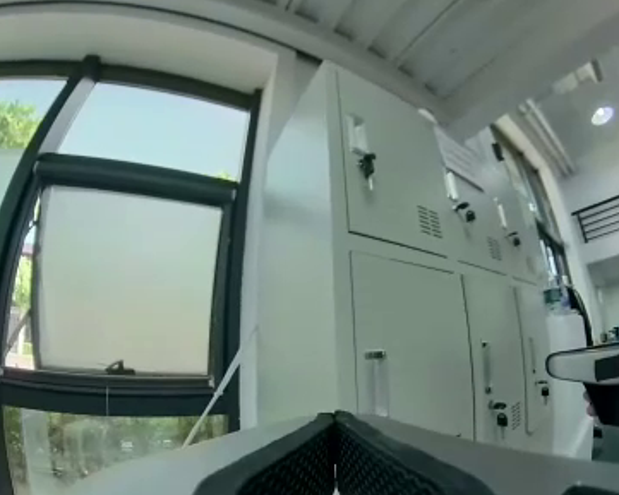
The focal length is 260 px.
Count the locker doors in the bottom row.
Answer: There are three locker doors in the bottom row.
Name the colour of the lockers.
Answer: Pale grey-white
For this image, determine the depth of the lockers located at (412, 310). Give it in millimetres. A rough figure will do. Answer in a sentence.
Answer: It's roughly 396 millimetres from the lens.
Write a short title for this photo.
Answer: Metal lockers beside a window
For pixel (520, 247) and pixel (132, 293), whose distance to the camera is larger? Answer in a sentence.
Answer: That's pixel (132, 293).
